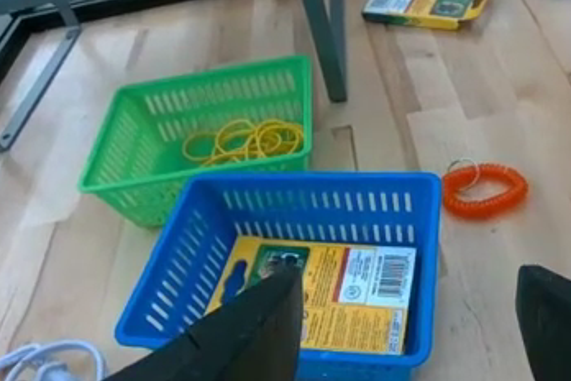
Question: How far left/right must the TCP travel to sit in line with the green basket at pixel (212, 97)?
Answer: About 5.1 inches left.

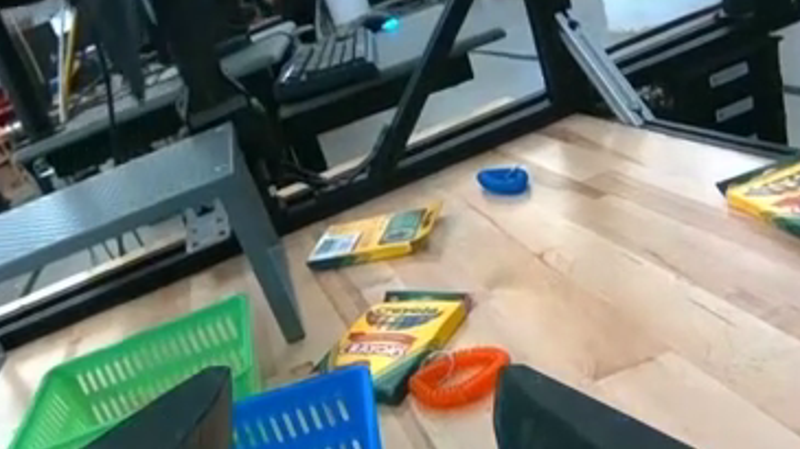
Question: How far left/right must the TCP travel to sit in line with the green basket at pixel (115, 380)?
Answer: About 5.6 inches left.

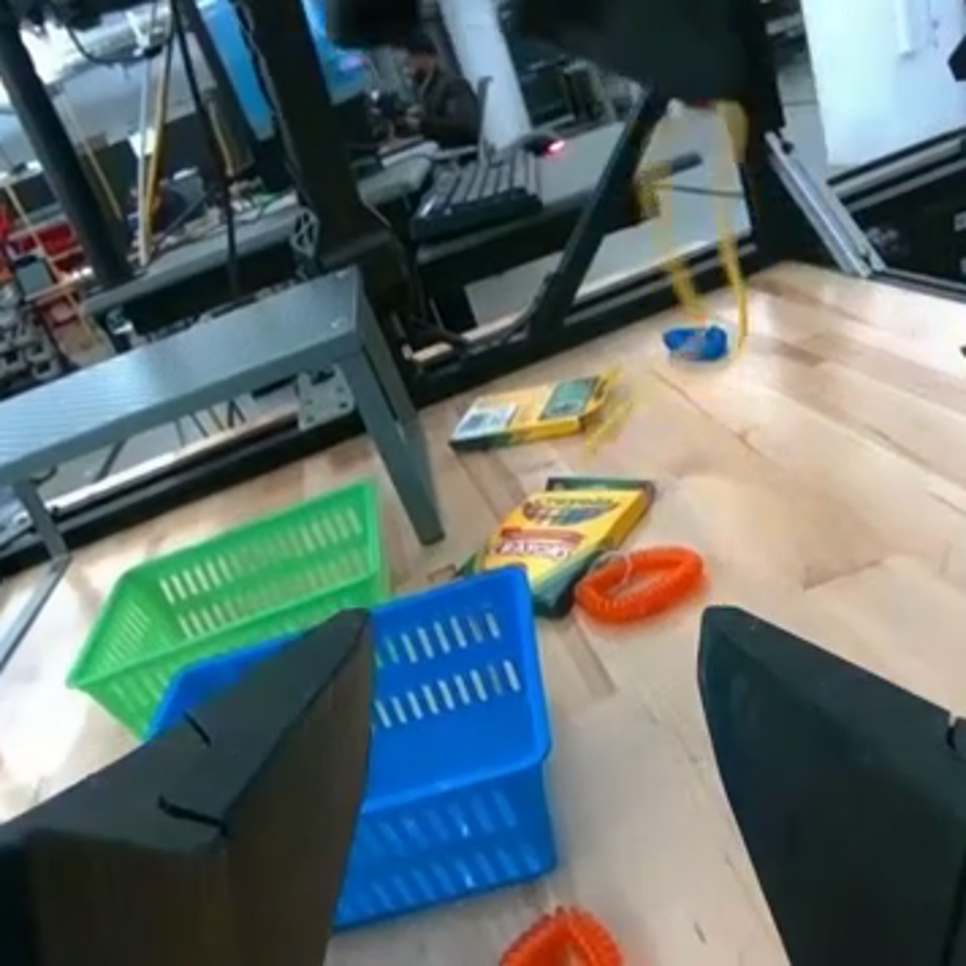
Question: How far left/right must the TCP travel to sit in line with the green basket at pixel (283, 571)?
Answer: About 4.4 inches left.

